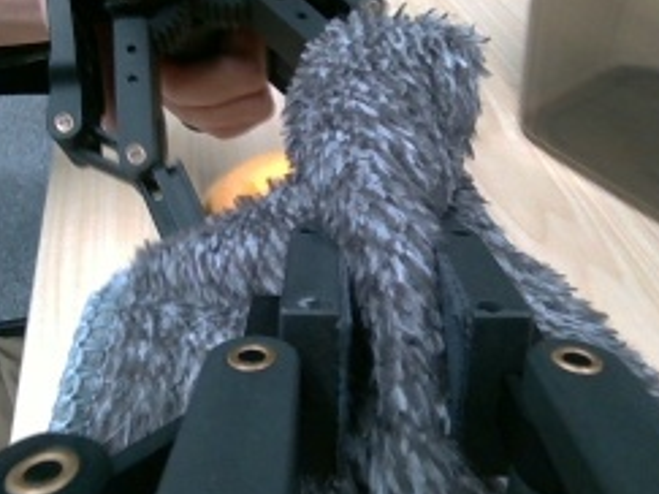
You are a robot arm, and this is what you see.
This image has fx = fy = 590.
What's the straight distance from the point at (6, 158) over to the grey fur near (383, 85) in millimeters? Just the number.

1571

Estimate the real-world distance between the point at (272, 20) and the point at (17, 107). Use millimeters. Just the number.

1680

need distance the point at (204, 88) to the point at (592, 66)
Use millimeters. Just the number.

252

Is the point at (394, 131) nearer to the camera than the point at (272, 20), or the other way round?

point at (394, 131)

depth from camera for the grey fur near (383, 85)
Use millimeters. Just the number.

109

Need the farther of the point at (6, 158) and the point at (196, 416) from the camera.

point at (6, 158)

In terms of distance from the camera, by what margin does the point at (17, 107) exceed the point at (592, 66) in millimeters? Just the number.

1239

